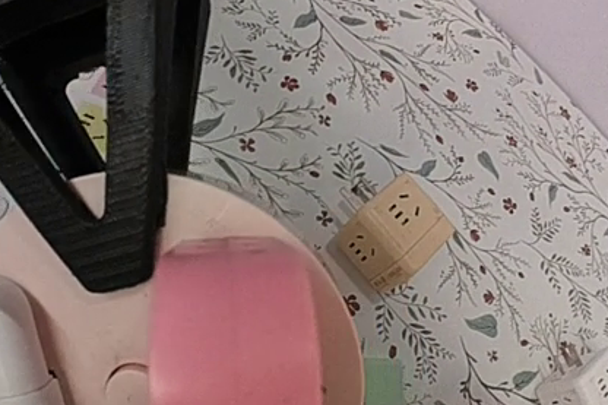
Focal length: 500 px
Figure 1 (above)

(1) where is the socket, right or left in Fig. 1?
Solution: right
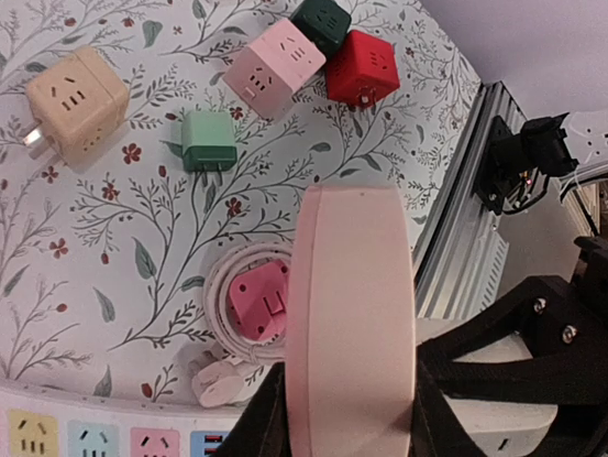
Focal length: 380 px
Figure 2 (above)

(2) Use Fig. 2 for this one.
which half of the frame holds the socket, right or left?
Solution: left
